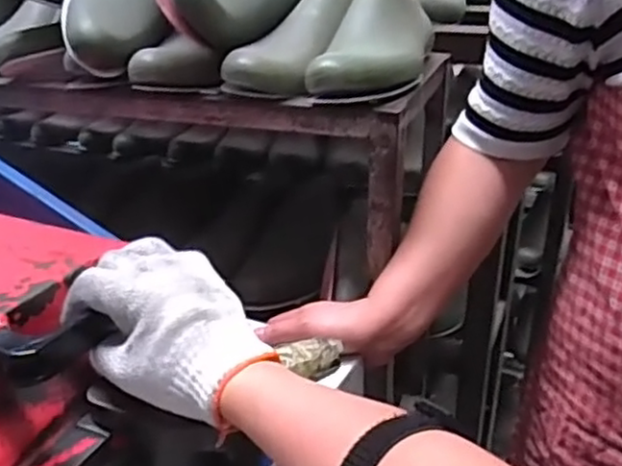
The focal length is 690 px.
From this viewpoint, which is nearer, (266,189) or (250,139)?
(266,189)

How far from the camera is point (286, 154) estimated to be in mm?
1042

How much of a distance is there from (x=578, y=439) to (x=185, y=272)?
0.439 m

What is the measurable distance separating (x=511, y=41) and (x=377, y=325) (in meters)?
0.282

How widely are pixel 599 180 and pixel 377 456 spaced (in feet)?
1.453

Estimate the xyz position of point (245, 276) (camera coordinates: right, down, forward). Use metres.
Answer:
(-0.076, 0.051, 0.801)

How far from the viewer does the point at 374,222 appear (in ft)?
2.228

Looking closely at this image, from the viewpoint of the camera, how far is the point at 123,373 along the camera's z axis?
43.7cm

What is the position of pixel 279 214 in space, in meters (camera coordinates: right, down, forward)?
(-0.041, -0.022, 0.896)

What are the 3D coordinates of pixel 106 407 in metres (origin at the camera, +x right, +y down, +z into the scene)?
(-0.140, 0.119, 0.463)

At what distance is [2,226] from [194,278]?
206mm

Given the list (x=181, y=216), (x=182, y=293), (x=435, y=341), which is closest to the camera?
(x=182, y=293)

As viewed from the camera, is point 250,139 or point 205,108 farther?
point 250,139

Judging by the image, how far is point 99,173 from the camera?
1028 mm

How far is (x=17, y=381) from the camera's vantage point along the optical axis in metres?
0.428

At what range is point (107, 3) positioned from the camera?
0.685 m

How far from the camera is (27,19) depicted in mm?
841

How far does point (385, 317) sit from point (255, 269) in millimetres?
240

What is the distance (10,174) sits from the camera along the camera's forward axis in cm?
75.2

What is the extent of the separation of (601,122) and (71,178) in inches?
28.13

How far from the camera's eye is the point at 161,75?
676mm

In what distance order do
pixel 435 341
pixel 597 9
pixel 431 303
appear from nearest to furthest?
pixel 597 9
pixel 431 303
pixel 435 341

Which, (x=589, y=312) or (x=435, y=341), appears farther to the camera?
(x=435, y=341)
